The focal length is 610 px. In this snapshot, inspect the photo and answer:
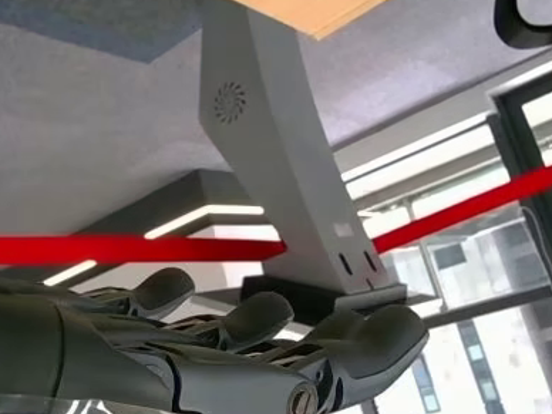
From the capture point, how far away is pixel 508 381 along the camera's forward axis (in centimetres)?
401.7

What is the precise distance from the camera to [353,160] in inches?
159.60

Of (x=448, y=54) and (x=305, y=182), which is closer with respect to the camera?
(x=305, y=182)

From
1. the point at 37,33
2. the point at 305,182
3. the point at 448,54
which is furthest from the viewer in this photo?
the point at 448,54

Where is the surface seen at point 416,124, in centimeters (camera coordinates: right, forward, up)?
(87.5, 384.2, 52.2)

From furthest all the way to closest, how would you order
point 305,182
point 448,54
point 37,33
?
point 448,54
point 37,33
point 305,182

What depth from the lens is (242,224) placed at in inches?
150.62

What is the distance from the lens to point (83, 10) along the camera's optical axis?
181.7 centimetres

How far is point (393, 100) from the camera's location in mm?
3477

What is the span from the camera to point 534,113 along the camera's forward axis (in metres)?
3.929

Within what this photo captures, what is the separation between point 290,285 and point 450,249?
3.181m

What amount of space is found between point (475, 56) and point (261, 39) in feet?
6.874

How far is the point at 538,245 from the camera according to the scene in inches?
147.53

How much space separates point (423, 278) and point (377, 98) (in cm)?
152.0

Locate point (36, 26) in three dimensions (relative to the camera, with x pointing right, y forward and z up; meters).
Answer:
(-0.737, 1.827, 0.556)

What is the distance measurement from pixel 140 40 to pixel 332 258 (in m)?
1.209

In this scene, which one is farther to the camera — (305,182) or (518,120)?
(518,120)

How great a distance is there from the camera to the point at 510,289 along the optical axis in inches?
158.80

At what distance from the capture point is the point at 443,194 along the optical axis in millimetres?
4547

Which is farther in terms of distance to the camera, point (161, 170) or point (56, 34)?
point (161, 170)

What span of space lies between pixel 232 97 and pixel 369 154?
267.9 cm

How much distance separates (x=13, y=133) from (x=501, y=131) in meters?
2.876

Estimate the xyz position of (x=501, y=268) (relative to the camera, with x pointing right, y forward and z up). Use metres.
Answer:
(1.470, 4.071, -0.393)
